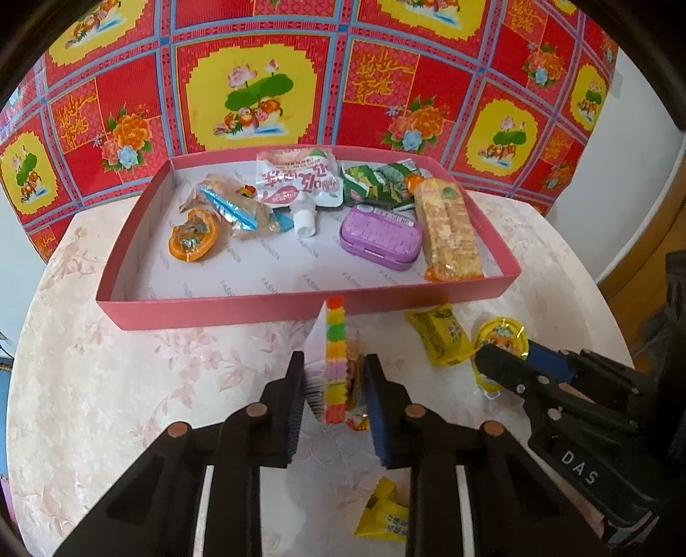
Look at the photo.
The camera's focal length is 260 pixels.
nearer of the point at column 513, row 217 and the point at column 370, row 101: The point at column 370, row 101
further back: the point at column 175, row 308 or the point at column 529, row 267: The point at column 529, row 267
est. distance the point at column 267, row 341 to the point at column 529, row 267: 0.252 m
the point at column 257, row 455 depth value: 0.062 m
